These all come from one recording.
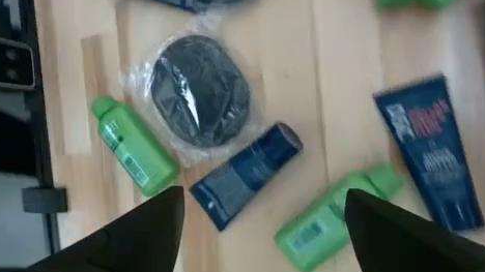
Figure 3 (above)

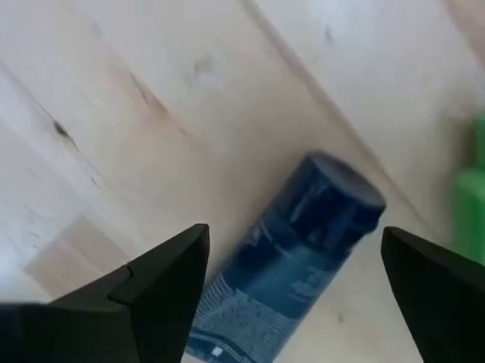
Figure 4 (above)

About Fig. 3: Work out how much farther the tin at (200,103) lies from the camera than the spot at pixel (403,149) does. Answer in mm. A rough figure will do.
49 mm
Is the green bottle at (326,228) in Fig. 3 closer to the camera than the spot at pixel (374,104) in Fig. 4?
no
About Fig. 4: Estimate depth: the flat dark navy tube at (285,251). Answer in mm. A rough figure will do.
100 mm
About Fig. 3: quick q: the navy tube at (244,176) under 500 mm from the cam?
yes
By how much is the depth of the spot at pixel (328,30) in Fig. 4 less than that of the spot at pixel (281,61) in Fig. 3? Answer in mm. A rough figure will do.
167 mm
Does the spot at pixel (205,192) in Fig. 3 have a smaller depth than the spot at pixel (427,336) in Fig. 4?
no
